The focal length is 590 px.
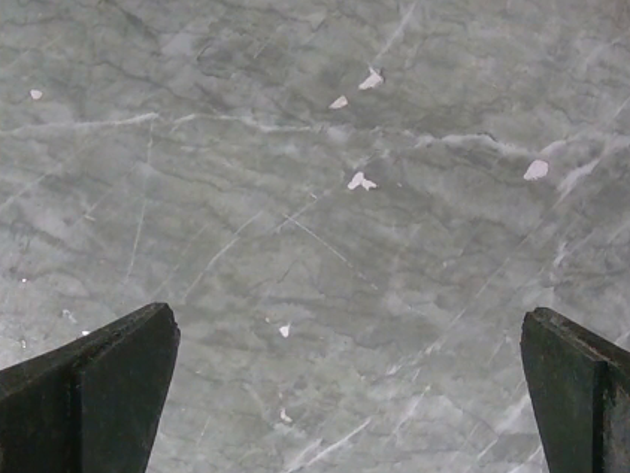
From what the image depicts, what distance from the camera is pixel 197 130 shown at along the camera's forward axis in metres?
0.238

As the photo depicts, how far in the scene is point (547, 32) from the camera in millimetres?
234

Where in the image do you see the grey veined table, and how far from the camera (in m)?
(257, 117), 0.238 m

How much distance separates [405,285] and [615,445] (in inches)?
5.85

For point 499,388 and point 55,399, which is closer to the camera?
point 55,399

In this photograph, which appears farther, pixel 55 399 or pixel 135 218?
pixel 135 218

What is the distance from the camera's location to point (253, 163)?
23.9 cm

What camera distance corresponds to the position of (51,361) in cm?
10.6

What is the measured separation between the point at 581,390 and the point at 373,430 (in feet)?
0.484

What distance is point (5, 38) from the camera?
0.238 m

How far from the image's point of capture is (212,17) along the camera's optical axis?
236mm

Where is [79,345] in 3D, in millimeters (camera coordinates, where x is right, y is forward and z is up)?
(-44, 114, -20)

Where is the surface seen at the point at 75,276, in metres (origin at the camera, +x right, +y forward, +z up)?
(-0.095, 0.242, -0.016)

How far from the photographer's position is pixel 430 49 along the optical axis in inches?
9.27

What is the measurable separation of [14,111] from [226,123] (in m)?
0.082

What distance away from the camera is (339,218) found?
9.41 inches
